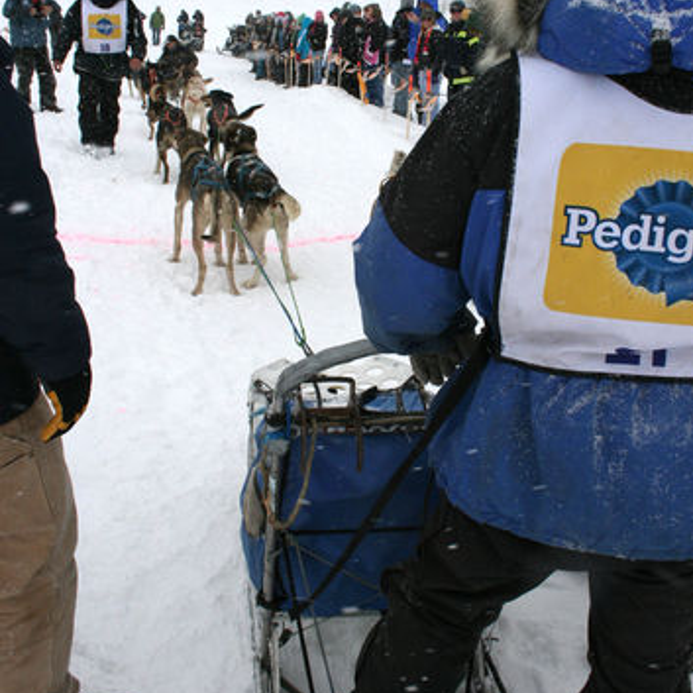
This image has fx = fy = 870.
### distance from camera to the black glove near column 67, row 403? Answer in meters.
1.85 m

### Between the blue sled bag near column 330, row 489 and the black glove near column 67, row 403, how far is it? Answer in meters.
0.69 m

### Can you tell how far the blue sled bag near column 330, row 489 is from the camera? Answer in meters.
2.19 m

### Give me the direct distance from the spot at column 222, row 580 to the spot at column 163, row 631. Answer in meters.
0.24 m

